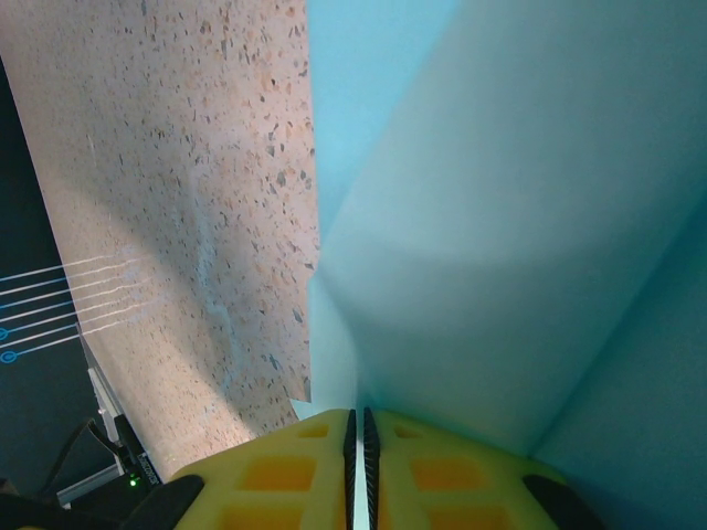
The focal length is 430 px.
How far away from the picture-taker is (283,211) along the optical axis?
0.340 feet

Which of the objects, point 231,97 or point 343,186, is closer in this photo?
point 343,186

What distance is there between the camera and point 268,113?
3.83 inches

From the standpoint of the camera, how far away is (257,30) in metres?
0.092

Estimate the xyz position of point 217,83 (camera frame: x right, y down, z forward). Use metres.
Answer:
(-0.036, -0.048, 0.112)

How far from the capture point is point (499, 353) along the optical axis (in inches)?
2.59

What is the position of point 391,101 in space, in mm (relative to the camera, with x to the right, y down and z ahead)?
(6, -27, 69)

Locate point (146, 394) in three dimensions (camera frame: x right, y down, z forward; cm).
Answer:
(-16.0, 9.6, 33.0)

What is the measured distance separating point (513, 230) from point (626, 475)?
0.035 metres

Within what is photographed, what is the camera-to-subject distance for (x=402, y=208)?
2.87 inches

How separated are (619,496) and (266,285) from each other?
91mm

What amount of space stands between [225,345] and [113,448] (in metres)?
0.404

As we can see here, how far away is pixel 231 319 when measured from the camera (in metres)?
0.149

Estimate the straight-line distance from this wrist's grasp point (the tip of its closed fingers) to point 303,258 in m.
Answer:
0.041

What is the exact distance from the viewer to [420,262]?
0.073 meters

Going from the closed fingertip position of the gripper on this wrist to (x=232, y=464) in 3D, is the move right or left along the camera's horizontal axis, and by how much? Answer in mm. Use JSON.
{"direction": "left", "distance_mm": 20}

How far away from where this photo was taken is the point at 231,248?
13.3cm

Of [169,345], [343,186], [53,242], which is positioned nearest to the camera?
[343,186]

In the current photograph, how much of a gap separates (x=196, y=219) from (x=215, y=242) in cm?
1.5

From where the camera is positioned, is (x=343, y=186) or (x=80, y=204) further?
(x=80, y=204)

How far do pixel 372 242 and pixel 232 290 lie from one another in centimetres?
7.5

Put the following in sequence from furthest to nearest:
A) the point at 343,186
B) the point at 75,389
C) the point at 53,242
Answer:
the point at 75,389, the point at 53,242, the point at 343,186

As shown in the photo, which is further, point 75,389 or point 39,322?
point 75,389

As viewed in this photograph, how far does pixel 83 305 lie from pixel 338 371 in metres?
0.498

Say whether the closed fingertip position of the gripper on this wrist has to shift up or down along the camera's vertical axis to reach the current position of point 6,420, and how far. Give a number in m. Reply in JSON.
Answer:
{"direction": "down", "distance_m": 0.177}

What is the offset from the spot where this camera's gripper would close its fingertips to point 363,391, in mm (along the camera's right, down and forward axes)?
(1, -7, 4)

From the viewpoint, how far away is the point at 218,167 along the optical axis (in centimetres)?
12.5
